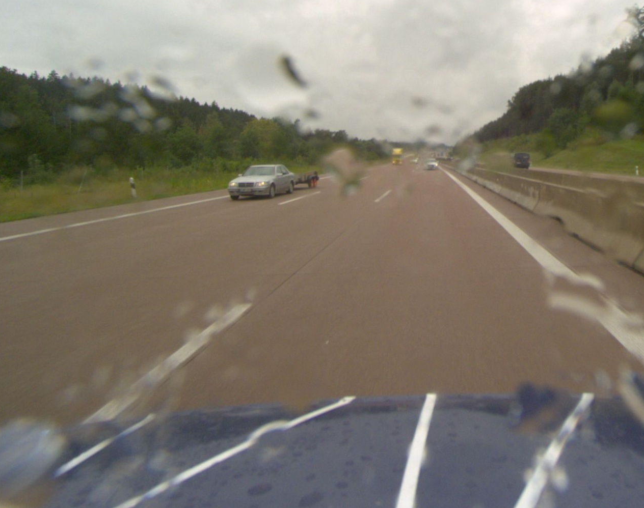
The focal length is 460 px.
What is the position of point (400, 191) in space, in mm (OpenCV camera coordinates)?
(3903, -3003, 22226)

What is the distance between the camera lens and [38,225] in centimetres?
1582

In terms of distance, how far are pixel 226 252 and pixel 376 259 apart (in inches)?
124

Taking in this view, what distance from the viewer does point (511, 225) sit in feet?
33.5

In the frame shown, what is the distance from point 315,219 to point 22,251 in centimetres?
626

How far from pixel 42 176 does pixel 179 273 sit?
1724 inches

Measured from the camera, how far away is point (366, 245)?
9169 mm

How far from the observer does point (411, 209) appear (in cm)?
1455

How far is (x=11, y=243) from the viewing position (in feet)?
41.1

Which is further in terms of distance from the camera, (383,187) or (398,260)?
(383,187)

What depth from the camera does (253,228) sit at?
1249 centimetres

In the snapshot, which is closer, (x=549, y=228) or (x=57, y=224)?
(x=549, y=228)

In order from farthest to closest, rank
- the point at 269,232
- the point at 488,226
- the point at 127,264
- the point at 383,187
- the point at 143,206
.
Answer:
the point at 383,187 > the point at 143,206 > the point at 269,232 > the point at 488,226 > the point at 127,264

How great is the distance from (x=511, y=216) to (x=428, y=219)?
87.1 inches

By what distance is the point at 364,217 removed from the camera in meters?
13.2

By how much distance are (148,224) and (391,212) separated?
683 cm

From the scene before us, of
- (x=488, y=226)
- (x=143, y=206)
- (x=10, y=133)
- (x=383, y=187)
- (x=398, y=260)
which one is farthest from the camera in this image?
(x=10, y=133)

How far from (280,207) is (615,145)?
73097mm

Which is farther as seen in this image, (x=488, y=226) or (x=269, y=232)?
(x=269, y=232)

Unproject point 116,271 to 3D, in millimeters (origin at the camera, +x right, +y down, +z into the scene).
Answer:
(-3112, 174, 8655)

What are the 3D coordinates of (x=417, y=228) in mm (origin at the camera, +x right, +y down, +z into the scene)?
(2258, -558, 10585)

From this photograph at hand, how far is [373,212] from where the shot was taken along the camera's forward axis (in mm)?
14148

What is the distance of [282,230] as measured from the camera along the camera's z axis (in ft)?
38.8
